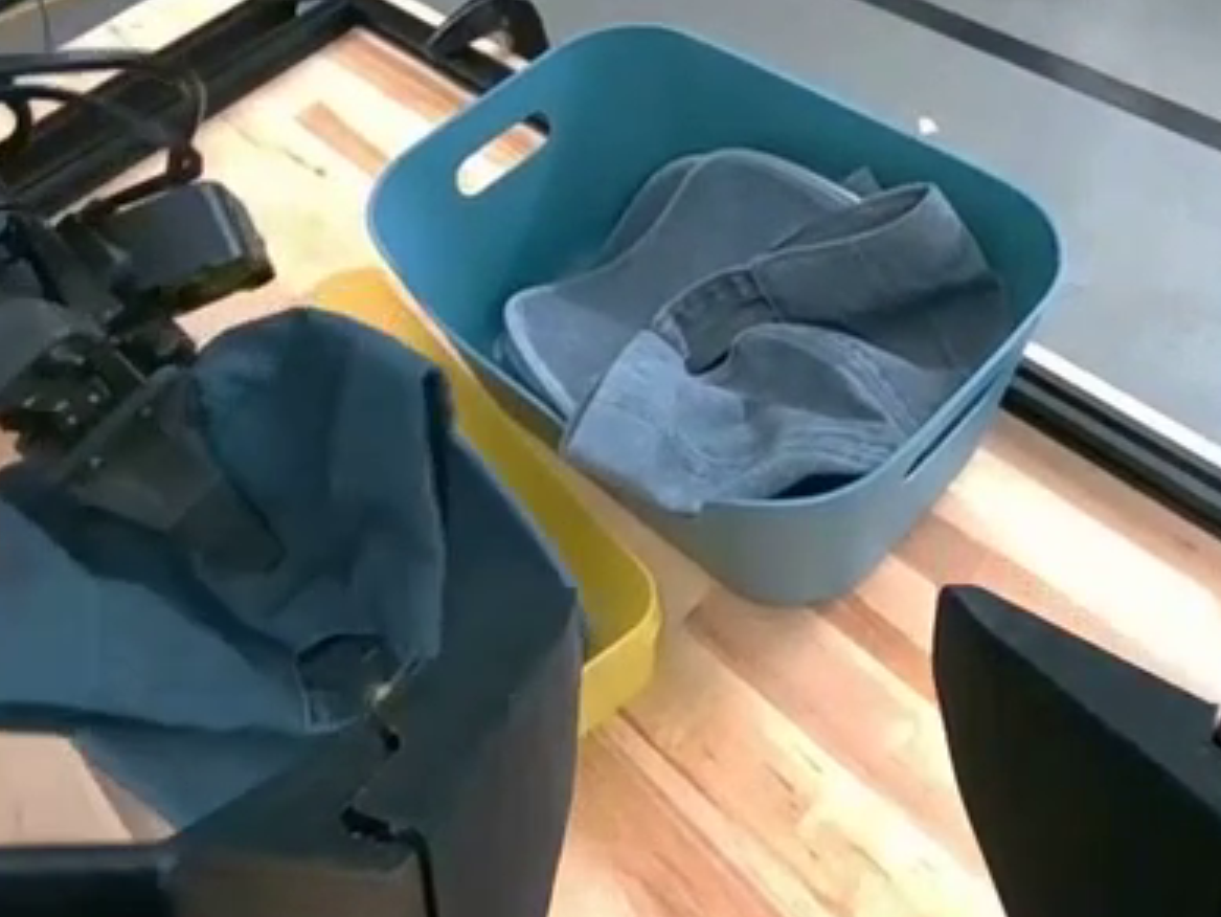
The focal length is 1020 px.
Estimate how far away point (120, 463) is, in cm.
35.3
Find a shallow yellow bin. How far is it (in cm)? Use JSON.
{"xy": [613, 579], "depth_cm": 41.7}
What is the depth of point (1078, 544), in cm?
45.0
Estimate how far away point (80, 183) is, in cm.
67.3
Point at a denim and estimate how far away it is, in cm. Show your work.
Location: (773, 328)
Edge pixels: (591, 473), (920, 186)
Size in the image = sqrt((920 - 591)^2 + (473 - 186)^2) = 437 px
Real size ≈ 17.9 cm
Distance from the camera = focal length * real size / size in the image = 1020 * 17.9 / 437 = 41.8 cm
